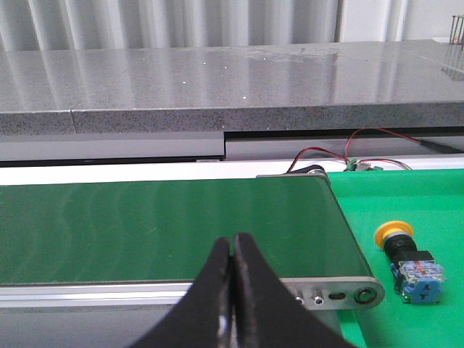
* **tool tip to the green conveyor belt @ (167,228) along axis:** 18cm
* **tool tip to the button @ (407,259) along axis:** 18cm
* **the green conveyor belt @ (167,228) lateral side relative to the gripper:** left
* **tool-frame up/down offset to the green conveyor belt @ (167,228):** down 9cm
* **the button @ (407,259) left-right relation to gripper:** right
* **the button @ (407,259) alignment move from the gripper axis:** right 16cm / down 12cm
